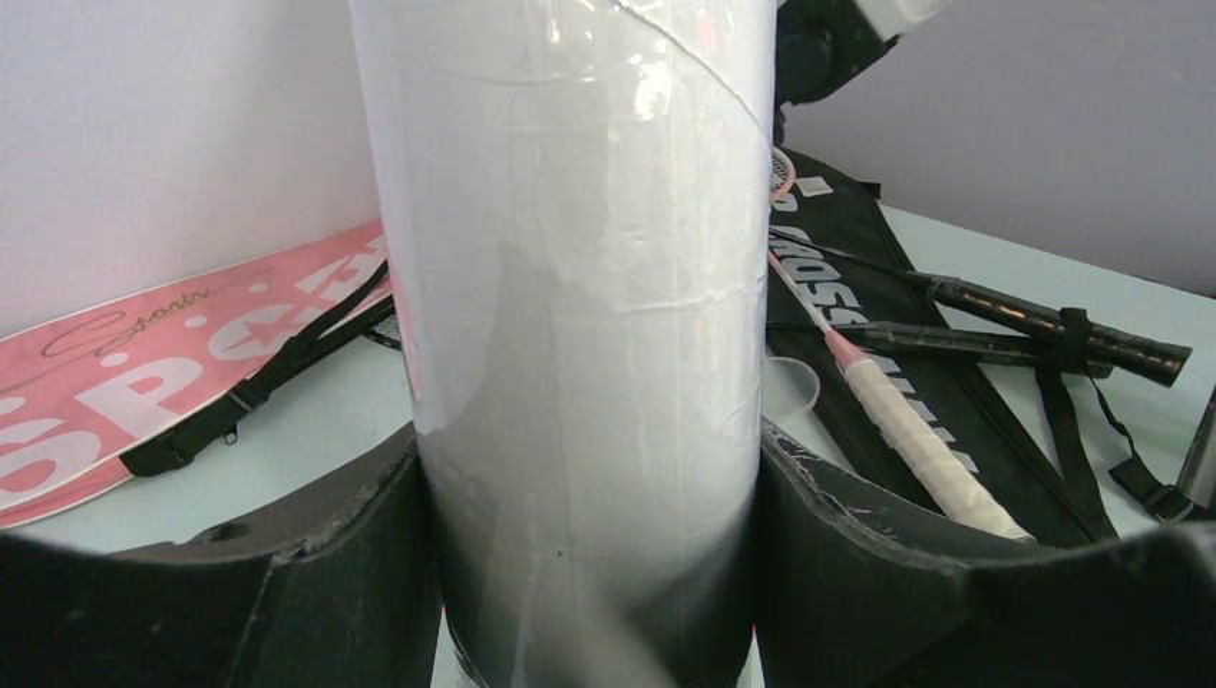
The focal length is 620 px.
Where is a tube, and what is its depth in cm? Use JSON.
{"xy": [571, 113], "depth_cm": 7.0}
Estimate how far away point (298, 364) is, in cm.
49.7
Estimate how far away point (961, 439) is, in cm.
42.3
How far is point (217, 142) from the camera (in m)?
0.577
